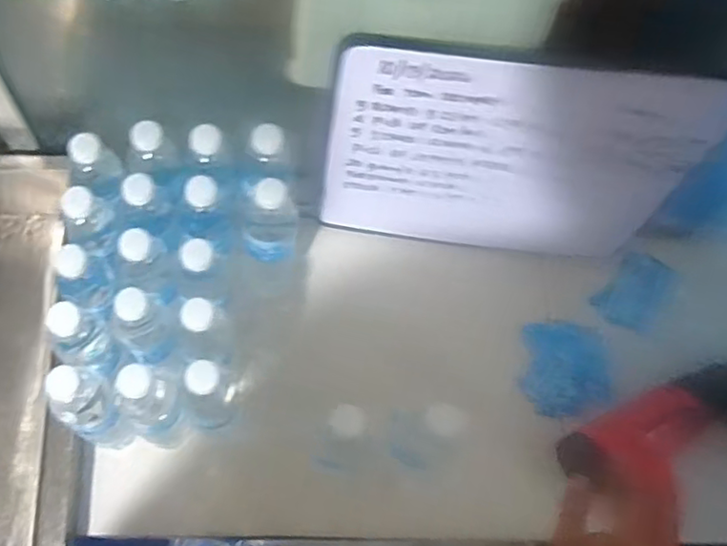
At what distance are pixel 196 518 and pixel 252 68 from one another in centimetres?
51.5

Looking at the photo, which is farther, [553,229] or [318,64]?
[553,229]

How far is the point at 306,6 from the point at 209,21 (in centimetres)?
16.6

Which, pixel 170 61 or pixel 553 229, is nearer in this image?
pixel 170 61

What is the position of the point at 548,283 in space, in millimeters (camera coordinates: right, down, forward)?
(236, 21, 879)

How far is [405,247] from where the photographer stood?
0.871 m

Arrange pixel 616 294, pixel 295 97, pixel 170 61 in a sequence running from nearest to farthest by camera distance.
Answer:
pixel 170 61, pixel 295 97, pixel 616 294

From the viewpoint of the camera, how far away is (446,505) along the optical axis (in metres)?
0.802

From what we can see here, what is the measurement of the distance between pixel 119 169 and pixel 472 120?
373mm

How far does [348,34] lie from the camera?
2.009 feet

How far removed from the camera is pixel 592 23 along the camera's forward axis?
31.48 inches

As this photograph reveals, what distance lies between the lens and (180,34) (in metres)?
0.694

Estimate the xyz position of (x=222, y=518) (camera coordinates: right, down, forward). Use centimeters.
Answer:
(-15.6, 27.2, 64.6)

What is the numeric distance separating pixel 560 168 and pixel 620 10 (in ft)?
0.613

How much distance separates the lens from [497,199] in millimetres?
787

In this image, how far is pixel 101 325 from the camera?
0.592m

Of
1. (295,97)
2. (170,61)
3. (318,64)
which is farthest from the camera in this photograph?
(295,97)

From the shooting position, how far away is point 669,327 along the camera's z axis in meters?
0.861

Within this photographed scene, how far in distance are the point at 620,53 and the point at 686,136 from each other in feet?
0.488

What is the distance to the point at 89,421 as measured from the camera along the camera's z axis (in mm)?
589

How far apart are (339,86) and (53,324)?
361mm

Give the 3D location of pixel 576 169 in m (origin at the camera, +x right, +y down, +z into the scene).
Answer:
(0.220, -0.103, 0.733)
